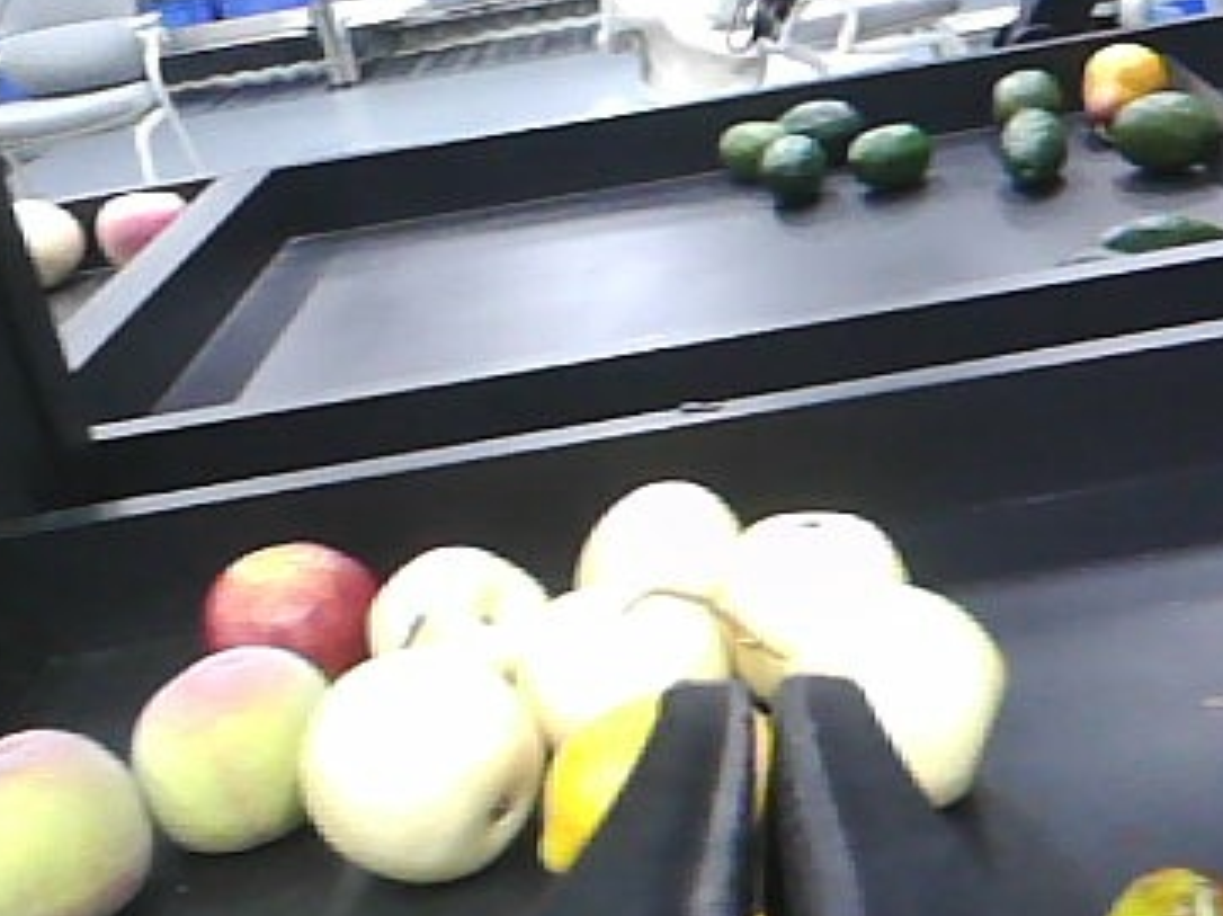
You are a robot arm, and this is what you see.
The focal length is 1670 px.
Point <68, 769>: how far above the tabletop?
2.4 inches.
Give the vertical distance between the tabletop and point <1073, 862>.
0.0 inches.
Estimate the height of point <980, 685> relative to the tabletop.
2.0 inches.
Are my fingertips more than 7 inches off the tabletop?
Yes.
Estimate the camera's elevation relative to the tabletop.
14.7 inches.
